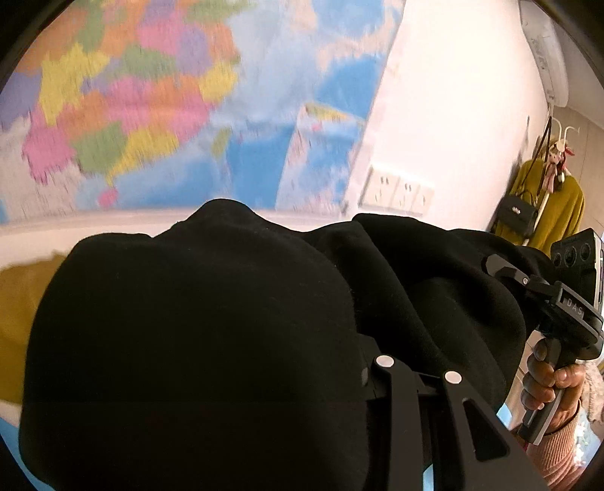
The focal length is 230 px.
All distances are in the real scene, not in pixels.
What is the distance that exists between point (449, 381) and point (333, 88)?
16.09 inches

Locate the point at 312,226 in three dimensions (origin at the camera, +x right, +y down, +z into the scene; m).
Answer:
(0.020, -0.062, 0.458)

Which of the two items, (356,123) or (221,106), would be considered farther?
(356,123)

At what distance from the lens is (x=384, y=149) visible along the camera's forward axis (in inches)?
16.19

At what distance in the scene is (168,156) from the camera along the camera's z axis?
291 millimetres

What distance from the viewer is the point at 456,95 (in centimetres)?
38.8

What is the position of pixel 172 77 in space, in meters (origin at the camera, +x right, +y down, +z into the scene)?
(-0.186, -0.259, 0.221)

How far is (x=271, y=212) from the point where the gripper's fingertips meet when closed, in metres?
0.308

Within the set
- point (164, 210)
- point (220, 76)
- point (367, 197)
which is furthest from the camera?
point (367, 197)

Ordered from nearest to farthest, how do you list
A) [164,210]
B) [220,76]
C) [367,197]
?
[220,76] → [164,210] → [367,197]

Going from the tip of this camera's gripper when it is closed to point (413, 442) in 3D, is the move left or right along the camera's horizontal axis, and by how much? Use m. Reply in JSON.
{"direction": "right", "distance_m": 0.029}

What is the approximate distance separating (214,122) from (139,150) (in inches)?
4.95

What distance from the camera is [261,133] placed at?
12.77 inches

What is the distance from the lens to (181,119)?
0.874 feet

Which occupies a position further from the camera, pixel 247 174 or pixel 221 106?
pixel 247 174

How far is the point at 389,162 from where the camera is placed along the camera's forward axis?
1.420 feet

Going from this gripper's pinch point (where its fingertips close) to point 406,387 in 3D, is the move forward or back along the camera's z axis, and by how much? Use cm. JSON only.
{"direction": "back", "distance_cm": 6.6}

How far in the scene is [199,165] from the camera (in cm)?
32.0

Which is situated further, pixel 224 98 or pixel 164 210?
pixel 164 210

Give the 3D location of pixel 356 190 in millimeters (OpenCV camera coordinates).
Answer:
(108, -133, 446)

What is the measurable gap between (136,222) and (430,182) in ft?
2.172

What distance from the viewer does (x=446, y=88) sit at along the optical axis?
1.205 ft

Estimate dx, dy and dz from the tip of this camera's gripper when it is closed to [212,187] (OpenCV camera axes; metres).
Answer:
(-0.145, -0.149, 0.218)

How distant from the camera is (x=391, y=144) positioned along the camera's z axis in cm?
41.1

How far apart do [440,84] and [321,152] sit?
36.0 centimetres

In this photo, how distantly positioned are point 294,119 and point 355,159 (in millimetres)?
140

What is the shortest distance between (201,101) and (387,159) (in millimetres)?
362
